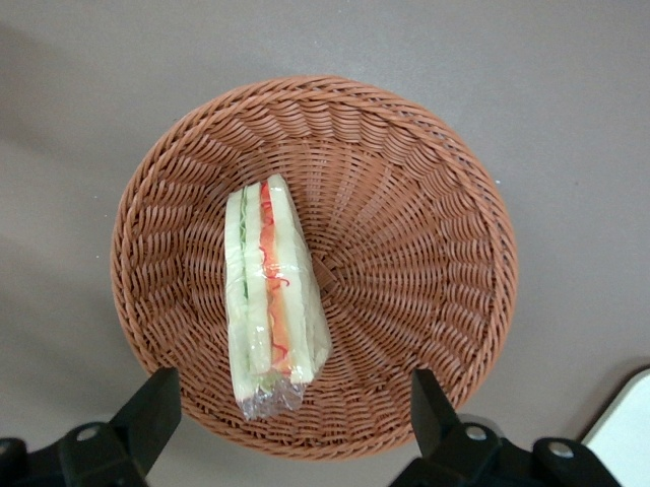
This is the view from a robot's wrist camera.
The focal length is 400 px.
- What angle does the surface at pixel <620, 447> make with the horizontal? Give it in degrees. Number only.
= 0
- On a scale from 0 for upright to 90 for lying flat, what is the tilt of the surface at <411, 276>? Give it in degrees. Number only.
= 89
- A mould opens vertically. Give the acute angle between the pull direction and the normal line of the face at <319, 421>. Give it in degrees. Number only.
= 57
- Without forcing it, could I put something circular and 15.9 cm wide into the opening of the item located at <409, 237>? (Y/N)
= Y
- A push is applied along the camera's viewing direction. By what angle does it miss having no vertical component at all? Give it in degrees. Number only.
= 76
